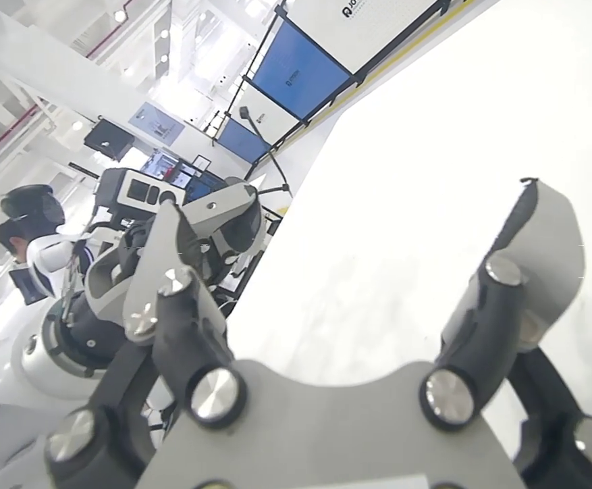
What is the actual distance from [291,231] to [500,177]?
0.397 meters

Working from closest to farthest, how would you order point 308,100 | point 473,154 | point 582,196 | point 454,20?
point 582,196
point 473,154
point 454,20
point 308,100

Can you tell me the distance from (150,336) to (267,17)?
7059 mm

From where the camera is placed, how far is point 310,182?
63.3 centimetres

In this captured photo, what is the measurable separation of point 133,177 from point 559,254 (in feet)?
1.006

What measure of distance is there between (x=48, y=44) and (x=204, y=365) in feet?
19.464

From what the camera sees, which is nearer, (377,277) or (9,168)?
(377,277)

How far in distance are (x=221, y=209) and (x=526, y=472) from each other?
190 mm

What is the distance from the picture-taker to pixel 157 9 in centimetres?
536.8

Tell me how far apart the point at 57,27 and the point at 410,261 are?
660.2 cm

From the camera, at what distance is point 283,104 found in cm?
382.9

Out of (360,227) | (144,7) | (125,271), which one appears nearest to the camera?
(125,271)

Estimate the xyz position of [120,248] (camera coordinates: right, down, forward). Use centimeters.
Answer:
(-11.0, -0.1, 21.8)

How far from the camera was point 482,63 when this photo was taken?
294 millimetres

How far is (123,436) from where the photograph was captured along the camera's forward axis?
0.255 ft

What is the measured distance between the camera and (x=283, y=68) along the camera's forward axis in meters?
3.227

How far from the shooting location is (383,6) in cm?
204.8

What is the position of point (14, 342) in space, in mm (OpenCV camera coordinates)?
(-194, 64, 261)

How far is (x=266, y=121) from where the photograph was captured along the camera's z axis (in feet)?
14.198

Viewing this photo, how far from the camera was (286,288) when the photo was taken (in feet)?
1.565

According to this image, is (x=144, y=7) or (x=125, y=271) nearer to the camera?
(x=125, y=271)

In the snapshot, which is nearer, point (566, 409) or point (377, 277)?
point (566, 409)

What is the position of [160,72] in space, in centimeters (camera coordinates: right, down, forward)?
(-258.2, -338.5, 584.1)
